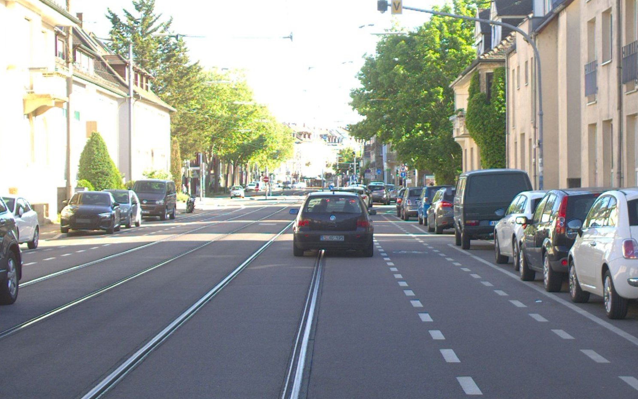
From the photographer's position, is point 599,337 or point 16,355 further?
point 599,337

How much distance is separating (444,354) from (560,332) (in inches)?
97.1

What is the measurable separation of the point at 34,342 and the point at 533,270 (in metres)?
11.3

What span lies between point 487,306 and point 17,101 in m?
36.3

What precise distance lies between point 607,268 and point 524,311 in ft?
3.62

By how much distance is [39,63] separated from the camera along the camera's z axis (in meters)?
53.8

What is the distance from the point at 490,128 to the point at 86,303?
4691 centimetres

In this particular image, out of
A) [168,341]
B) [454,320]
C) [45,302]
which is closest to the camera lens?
[168,341]

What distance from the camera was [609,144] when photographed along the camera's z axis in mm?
38966

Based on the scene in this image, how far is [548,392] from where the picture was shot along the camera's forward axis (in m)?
10.9

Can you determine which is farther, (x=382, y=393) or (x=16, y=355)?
(x=16, y=355)

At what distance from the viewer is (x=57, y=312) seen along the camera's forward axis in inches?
687

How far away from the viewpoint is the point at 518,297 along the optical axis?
1979 cm

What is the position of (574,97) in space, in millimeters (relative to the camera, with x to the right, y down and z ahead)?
(8283, -3267, 47675)

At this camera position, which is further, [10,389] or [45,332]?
[45,332]

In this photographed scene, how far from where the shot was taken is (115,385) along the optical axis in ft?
36.8

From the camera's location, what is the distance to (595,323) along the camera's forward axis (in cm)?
1642

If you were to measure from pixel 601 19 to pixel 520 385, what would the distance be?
28.8 metres

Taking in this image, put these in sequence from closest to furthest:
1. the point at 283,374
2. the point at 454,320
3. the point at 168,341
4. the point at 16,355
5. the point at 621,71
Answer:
the point at 283,374 < the point at 16,355 < the point at 168,341 < the point at 454,320 < the point at 621,71

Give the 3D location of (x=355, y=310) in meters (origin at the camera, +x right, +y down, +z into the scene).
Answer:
(0.44, 1.32, 17.66)

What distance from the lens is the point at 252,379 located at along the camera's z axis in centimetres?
1143

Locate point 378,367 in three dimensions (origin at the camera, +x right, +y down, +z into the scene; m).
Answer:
(0.50, 1.39, 12.31)

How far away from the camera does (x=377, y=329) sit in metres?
15.4
